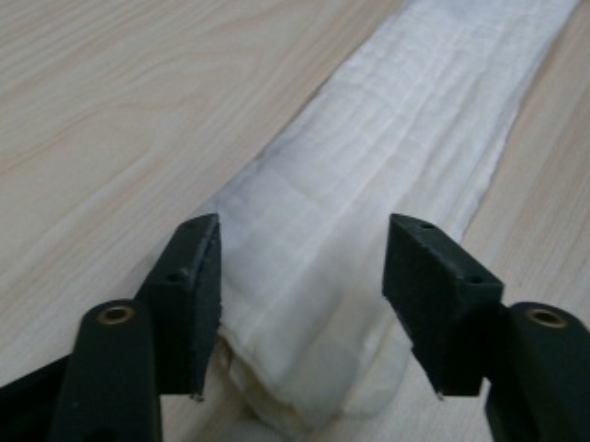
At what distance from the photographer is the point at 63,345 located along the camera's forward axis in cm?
11.3

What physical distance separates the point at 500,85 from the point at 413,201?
84 millimetres

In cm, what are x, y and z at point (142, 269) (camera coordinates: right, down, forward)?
(-5.0, 1.6, 12.7)

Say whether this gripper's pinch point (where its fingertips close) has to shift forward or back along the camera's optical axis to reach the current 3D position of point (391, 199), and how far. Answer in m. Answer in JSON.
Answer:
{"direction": "forward", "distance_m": 0.040}

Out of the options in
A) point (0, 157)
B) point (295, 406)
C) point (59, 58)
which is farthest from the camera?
point (59, 58)

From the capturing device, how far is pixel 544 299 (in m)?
0.14

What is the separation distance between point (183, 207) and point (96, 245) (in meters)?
0.03

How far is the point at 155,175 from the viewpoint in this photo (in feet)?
0.47

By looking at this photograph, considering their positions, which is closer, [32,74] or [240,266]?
[240,266]

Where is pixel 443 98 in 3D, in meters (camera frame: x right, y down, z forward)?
(0.066, -0.055, 0.183)

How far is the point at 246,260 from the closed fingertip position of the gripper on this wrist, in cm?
1.7

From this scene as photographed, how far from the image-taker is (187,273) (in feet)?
0.23

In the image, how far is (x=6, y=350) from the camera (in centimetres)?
11.0

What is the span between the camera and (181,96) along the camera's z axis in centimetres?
16.1

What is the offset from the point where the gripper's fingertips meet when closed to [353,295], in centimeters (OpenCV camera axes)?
(1.5, 1.4, 0.4)

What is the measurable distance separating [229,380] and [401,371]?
0.173ft

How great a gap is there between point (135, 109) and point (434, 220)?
0.404 ft

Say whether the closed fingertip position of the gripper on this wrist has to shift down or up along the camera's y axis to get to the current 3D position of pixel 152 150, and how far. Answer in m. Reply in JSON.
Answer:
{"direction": "up", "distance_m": 0.034}

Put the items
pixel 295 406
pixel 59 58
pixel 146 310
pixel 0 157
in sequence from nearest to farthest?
pixel 146 310
pixel 295 406
pixel 0 157
pixel 59 58

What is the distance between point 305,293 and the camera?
0.366ft

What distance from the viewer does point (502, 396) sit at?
6.7 centimetres

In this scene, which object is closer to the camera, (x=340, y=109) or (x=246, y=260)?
(x=246, y=260)

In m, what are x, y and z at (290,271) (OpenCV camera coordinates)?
(-0.002, 0.015, 0.115)

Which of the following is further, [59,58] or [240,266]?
[59,58]

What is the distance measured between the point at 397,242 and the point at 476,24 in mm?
170

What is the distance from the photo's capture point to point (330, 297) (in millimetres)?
114

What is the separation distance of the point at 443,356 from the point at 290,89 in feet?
0.42
